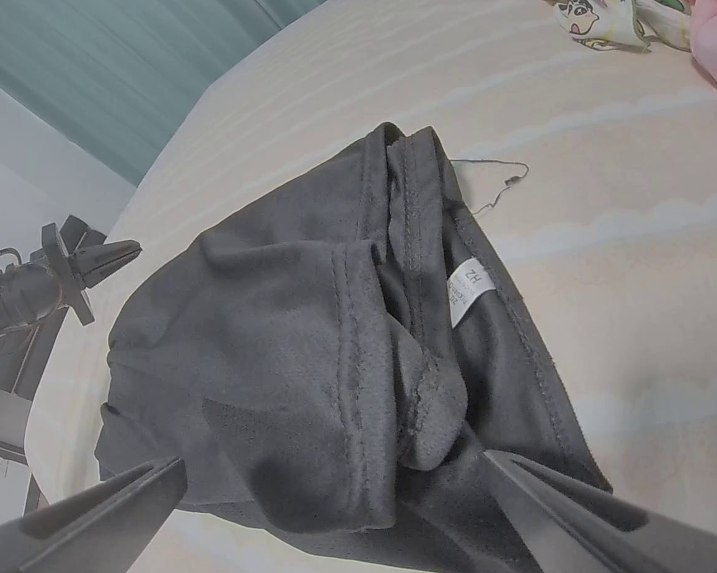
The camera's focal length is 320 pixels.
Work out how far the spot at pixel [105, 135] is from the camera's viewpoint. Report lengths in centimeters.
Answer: roughly 162.5 centimeters
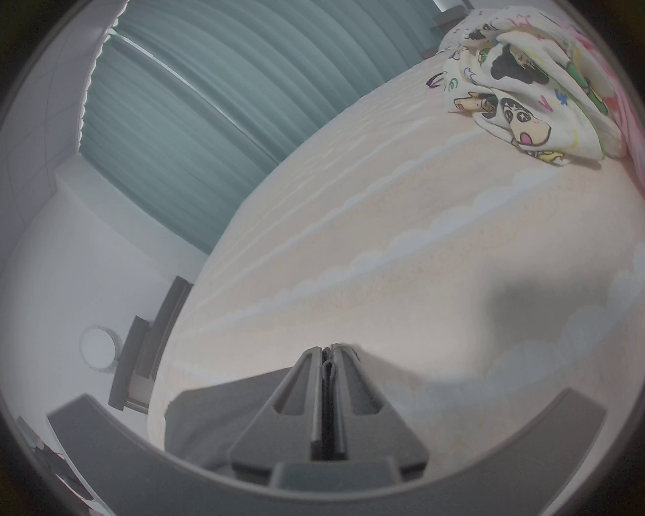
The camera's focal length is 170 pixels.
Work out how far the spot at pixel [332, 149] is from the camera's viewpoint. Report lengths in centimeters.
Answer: roughly 33.2 centimeters
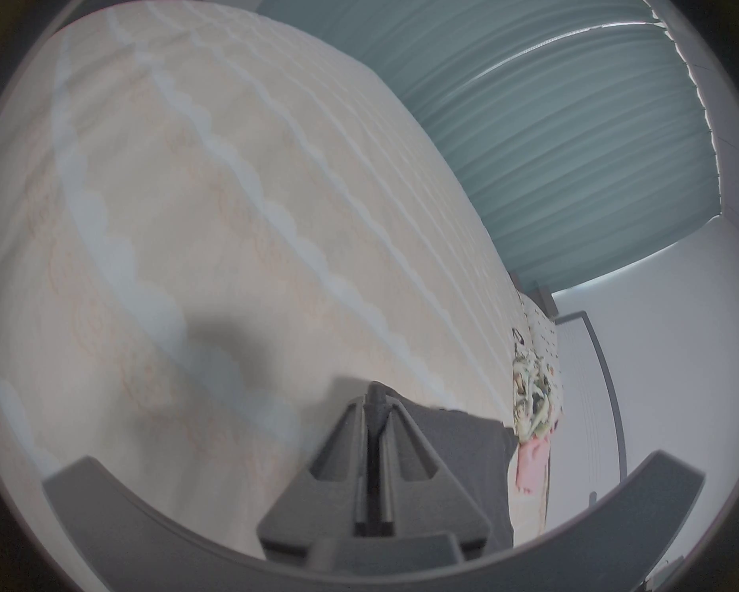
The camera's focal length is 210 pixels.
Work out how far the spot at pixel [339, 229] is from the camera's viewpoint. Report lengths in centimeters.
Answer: roughly 13.7 centimeters
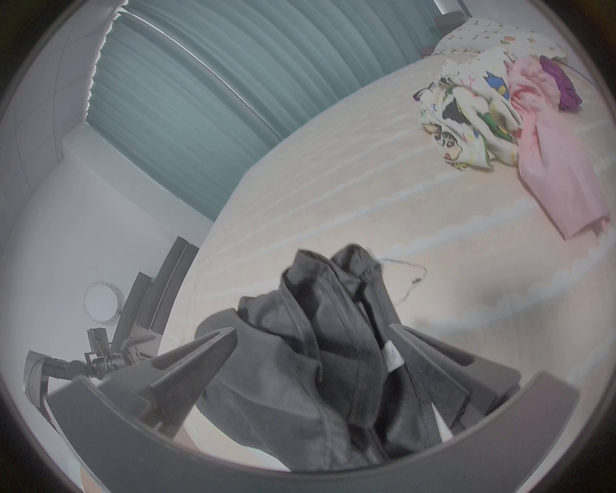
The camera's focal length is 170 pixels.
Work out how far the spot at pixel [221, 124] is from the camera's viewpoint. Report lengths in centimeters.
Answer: roughly 119.2 centimeters
